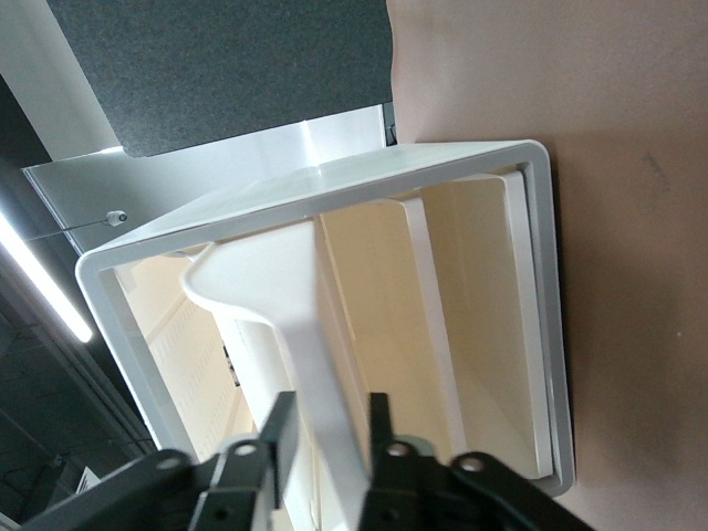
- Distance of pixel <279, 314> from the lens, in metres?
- ~0.136 metres
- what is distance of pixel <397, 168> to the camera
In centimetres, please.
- ~26.8 centimetres
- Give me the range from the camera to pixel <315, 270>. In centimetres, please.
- ~17.2 centimetres
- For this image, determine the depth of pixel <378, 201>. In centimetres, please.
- ~26.3 centimetres
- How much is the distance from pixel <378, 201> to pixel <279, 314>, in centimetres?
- ~14.4 centimetres
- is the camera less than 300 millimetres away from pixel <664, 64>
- yes
